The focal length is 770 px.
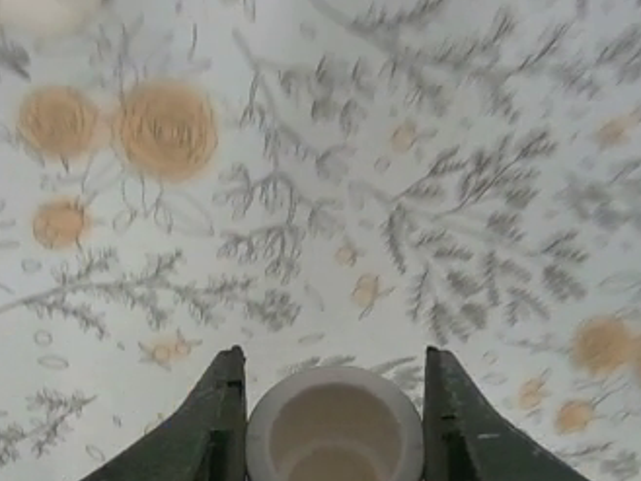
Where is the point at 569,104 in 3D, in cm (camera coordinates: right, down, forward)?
(10.4, -5.6, 31.5)

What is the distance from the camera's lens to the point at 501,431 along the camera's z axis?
10.1cm

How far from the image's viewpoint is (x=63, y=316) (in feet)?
0.999

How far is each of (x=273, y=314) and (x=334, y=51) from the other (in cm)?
10.8

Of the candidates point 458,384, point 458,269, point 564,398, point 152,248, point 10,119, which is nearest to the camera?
point 458,384

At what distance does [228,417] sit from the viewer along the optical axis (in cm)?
11.2

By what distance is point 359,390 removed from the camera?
0.462 feet

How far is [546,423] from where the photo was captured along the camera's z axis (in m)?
0.353

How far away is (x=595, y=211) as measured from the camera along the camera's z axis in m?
0.330

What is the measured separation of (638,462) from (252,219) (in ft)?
0.751

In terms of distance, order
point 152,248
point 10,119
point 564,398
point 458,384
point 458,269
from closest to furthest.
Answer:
1. point 458,384
2. point 10,119
3. point 152,248
4. point 458,269
5. point 564,398

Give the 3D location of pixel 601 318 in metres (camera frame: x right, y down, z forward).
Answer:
(0.129, 0.036, 0.344)

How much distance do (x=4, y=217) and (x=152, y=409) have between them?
0.098 meters

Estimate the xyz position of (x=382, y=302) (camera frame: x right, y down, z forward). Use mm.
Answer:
(27, 27, 325)

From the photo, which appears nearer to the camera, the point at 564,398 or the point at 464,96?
the point at 464,96

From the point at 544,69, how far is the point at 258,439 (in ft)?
0.748

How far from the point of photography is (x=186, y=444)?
0.098 meters

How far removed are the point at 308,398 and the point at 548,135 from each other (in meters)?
0.215

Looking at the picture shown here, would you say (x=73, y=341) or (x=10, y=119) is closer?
(x=10, y=119)

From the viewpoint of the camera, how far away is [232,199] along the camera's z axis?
0.303m

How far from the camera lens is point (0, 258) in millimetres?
295

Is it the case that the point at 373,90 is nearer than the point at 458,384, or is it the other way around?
the point at 458,384

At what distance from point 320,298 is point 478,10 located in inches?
5.17
